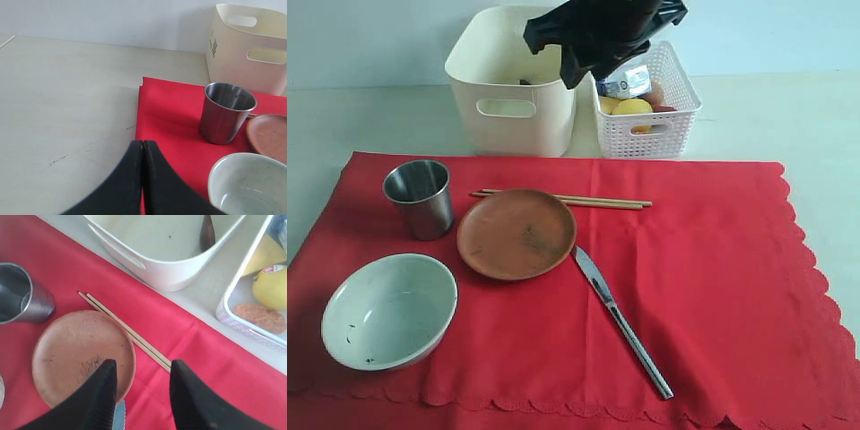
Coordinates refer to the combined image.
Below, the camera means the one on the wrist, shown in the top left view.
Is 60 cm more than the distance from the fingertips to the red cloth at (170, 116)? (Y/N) Y
